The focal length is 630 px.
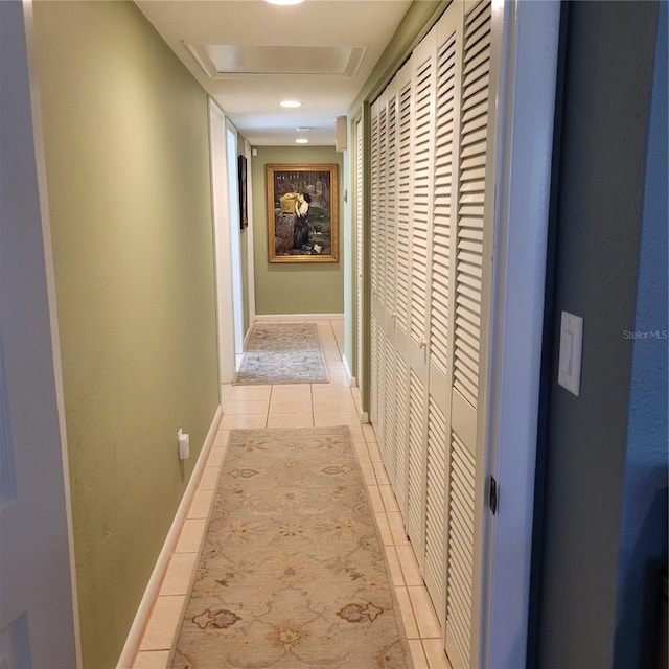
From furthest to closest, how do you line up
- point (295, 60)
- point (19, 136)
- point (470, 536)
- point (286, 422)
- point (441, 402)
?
1. point (286, 422)
2. point (295, 60)
3. point (441, 402)
4. point (470, 536)
5. point (19, 136)

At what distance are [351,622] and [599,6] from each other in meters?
2.00

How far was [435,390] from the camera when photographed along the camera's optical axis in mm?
2133

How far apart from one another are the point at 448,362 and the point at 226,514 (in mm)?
1607

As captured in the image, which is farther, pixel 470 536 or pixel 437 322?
pixel 437 322

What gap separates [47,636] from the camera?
1014 mm

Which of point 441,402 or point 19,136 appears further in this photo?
point 441,402

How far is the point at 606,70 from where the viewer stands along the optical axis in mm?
885

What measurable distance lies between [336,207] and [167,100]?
5158 millimetres

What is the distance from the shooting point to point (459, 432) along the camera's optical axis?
183 centimetres

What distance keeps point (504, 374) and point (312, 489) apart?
93.2 inches

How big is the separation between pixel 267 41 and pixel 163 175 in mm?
744

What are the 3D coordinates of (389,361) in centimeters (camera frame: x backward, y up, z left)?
(-324, -14, -28)

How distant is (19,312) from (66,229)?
0.67 m

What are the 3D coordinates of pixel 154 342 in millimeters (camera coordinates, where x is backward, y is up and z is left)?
(-2461, -31, 707)

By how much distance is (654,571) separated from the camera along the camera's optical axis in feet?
2.89

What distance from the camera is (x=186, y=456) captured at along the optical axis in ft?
9.81

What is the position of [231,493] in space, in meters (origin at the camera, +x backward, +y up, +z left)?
(-3.24, -0.82, 0.53)

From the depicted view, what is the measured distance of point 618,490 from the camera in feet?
2.88

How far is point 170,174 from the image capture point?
2818mm

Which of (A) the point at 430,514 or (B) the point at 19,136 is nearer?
(B) the point at 19,136

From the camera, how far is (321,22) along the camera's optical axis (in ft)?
8.18

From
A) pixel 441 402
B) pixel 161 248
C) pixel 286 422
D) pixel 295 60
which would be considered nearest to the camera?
pixel 441 402
